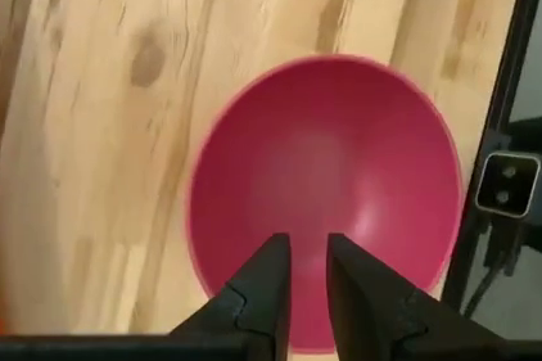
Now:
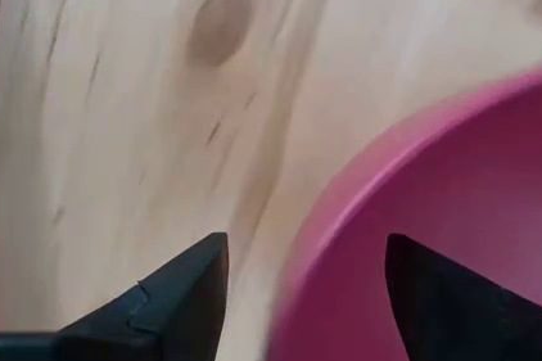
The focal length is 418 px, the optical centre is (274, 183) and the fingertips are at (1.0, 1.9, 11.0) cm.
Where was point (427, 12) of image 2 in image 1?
[260, 52]
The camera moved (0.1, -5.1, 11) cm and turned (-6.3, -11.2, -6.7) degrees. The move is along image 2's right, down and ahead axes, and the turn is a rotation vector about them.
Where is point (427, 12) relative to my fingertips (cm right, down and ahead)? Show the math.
In image 1: (260, 52)
Lens distortion: small
Without the rotation = (260, 52) rotated by (6.3, 11.2, 6.7) degrees = (363, 1)
Parallax in x = 363 - 427 = -64 px
Pixels from centre = 363 - 274 = 89 px
Depth = (focal length · move right - pixels from centre · move ahead) / parallax = (418 · 0.1 - 89 · 11) / (-64) = (41.8 - 979) / (-64) = -937.2 / (-64) = 14.6 cm
Right of the camera = (x - centre x) · depth / focal length = (427 - 274) · 14.6 / 418 = 5.3 cm
Down from the camera = (y - centre y) · depth / focal length = (12 - 183) · 14.6 / 418 = -6.0 cm
Offset = (right, down, depth) - fingertips = (5.3, -6.0, 14.6) - (1.0, 1.9, 11.0) = (4.3, -7.9, 3.6) cm
Between the fingers? no
